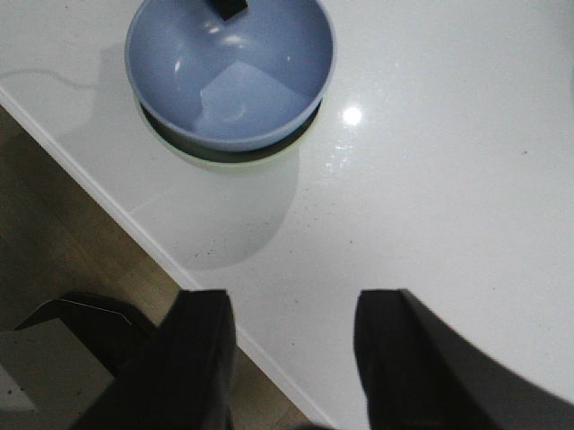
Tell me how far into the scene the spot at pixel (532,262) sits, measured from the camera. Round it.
32cm.
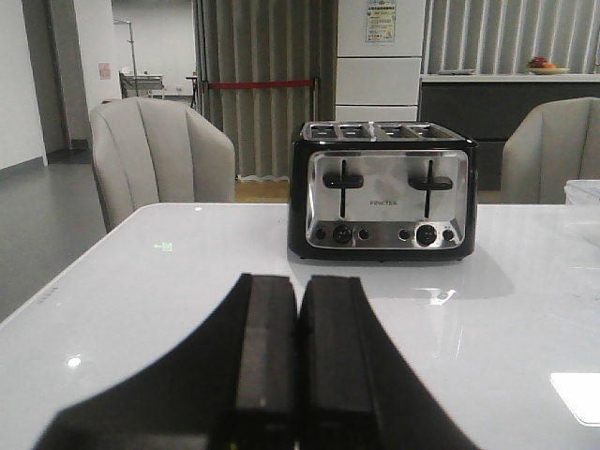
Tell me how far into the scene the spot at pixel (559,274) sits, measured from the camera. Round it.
62cm.
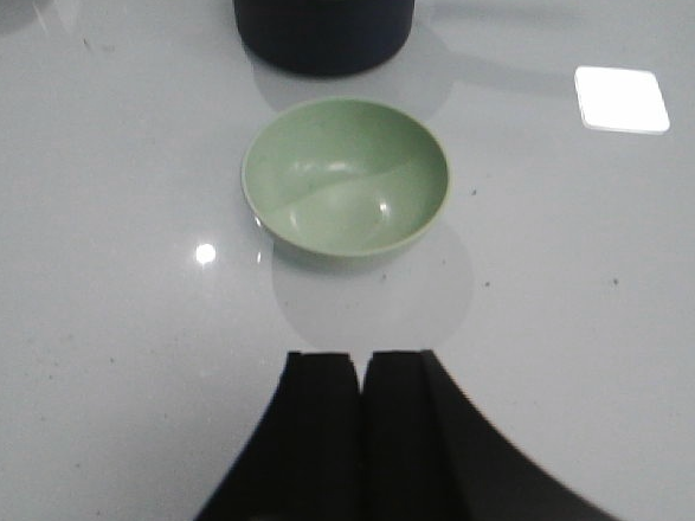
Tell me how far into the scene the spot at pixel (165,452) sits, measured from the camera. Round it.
33cm.
